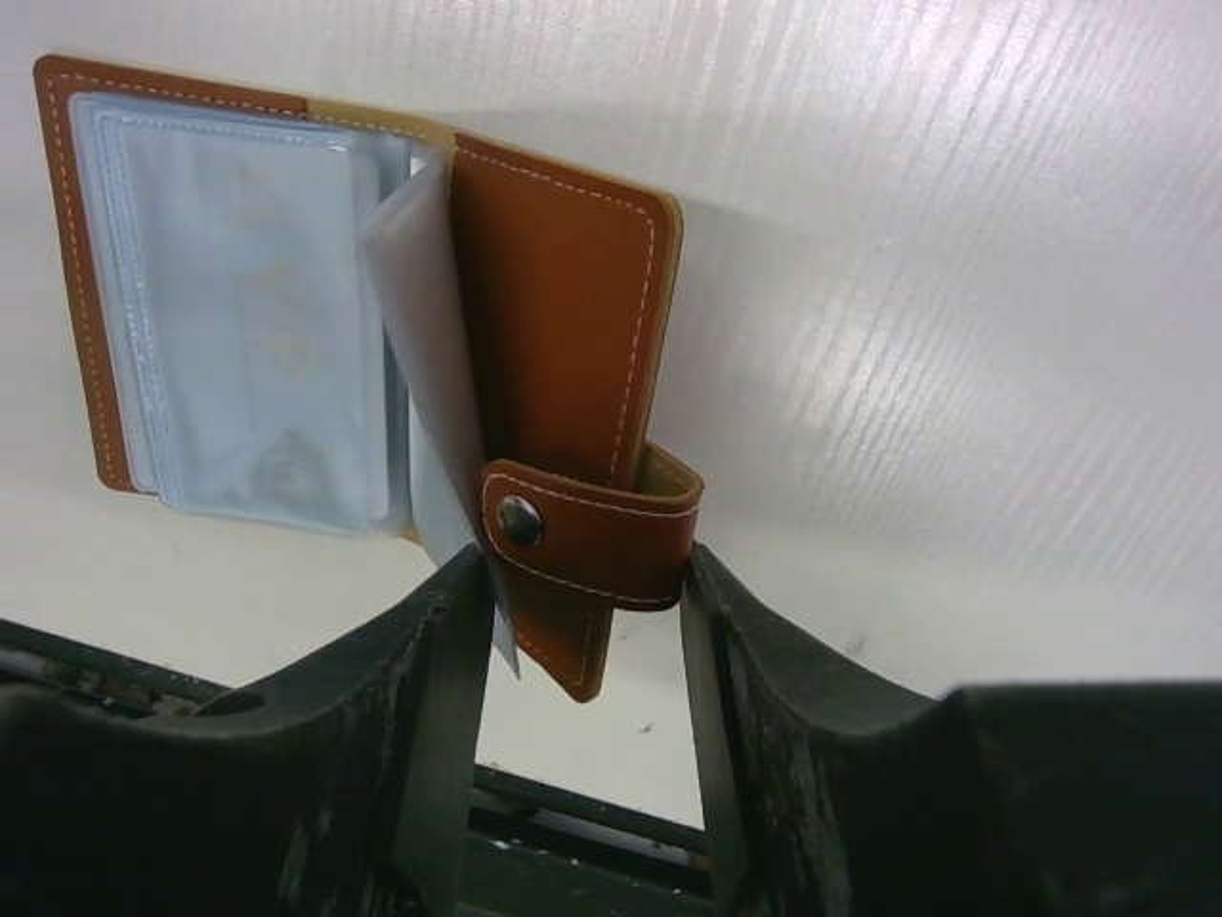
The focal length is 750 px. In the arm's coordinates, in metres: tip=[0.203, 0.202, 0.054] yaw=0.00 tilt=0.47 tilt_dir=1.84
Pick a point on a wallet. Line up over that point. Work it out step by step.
Wallet: pixel (363, 323)
Where the gripper would land: (585, 561)
Error right in the image ~ -0.053 m
Error up in the image ~ 0.040 m
Image right, in the arm's axes = (cos(yaw), sin(yaw)) = (cos(0.00), sin(0.00)) = (1.000, 0.000)
Image up, in the arm's axes = (-sin(yaw), cos(yaw)) = (0.000, 1.000)
Move = error right * image right + error up * image up = -0.053 * (1.000, 0.000) + 0.040 * (0.000, 1.000) = (-0.053, 0.040) m
Goal = tip + move = (0.203, 0.202) + (-0.053, 0.040) = (0.150, 0.242) m
Distance to move = sqrt((-0.053)**2 + 0.040**2) = 0.066 m
Lined up before the move (within 0.02 m)? 0.066 >= 0.02, so no
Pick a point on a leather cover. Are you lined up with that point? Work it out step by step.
Leather cover: pixel (566, 253)
Where the gripper would land: (585, 561)
Error right in the image ~ -0.001 m
Error up in the image ~ 0.060 m
Image right, in the arm's axes = (cos(yaw), sin(yaw)) = (cos(0.00), sin(0.00)) = (1.000, 0.000)
Image up, in the arm's axes = (-sin(yaw), cos(yaw)) = (0.000, 1.000)
Move = error right * image right + error up * image up = -0.001 * (1.000, 0.000) + 0.060 * (0.000, 1.000) = (-0.001, 0.060) m
Goal = tip + move = (0.203, 0.202) + (-0.001, 0.060) = (0.202, 0.262) m
Distance to move = sqrt((-0.001)**2 + 0.060**2) = 0.060 m
Lined up (within 0.02 m)? 0.060 >= 0.02, so no
